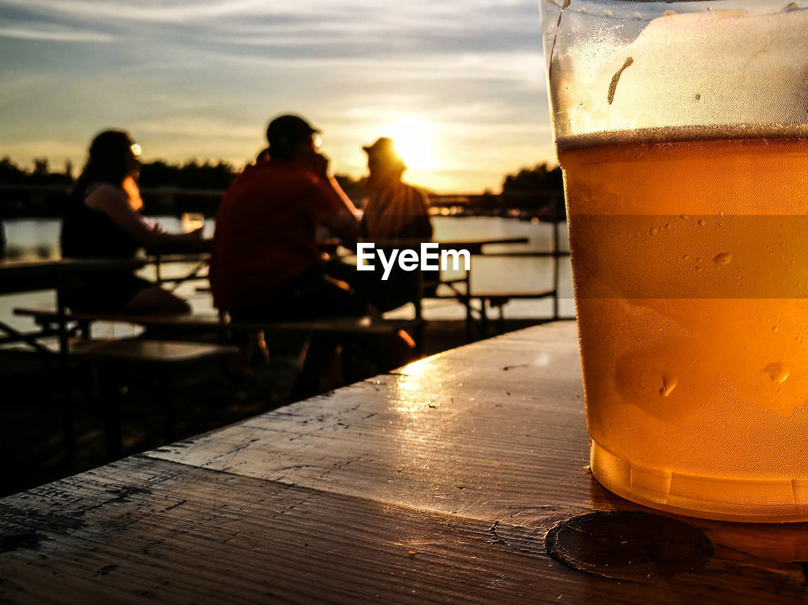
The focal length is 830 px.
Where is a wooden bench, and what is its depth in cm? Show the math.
Position in the image: (235, 325)
Edges: (14, 310), (411, 337)
Span in pixels = √((411 - 14)² + (337 - 310)²) = 398 px
Physical span ≈ 171.1 cm
Depth = focal length · physical span / span in pixels = 830 · 171.1 / 398 = 356.8 cm
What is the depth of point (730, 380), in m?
1.087
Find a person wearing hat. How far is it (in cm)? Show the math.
Position in the image: (282, 233)
Edges: (274, 318), (292, 116)
Span in pixels = √((292 - 274)² + (318 - 116)²) = 203 px
Physical span ≈ 89.8 cm
Depth = focal length · physical span / span in pixels = 830 · 89.8 / 203 = 367.2 cm
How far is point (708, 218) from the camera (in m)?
1.086
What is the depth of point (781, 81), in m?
1.103
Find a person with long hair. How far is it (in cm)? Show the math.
Position in the image: (116, 232)
Edges: (100, 133), (128, 313)
Span in pixels = √((128 - 100)² + (313 - 133)²) = 182 px
Physical span ≈ 83.2 cm
Depth = focal length · physical span / span in pixels = 830 · 83.2 / 182 = 379.4 cm
